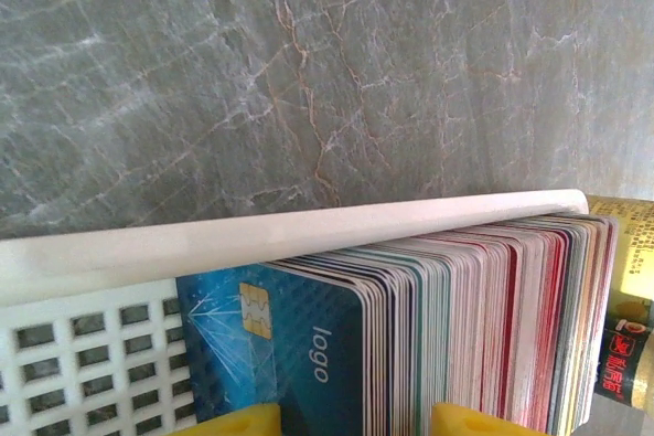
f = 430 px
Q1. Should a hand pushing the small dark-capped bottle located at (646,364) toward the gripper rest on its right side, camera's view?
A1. yes

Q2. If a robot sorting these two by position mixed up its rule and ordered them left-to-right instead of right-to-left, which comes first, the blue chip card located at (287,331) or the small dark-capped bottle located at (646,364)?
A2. the blue chip card

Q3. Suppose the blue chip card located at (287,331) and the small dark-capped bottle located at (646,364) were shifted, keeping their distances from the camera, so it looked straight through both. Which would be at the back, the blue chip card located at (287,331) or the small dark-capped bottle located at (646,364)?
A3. the small dark-capped bottle

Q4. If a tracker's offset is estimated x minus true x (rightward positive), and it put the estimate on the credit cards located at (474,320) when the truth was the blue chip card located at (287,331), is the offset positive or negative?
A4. positive

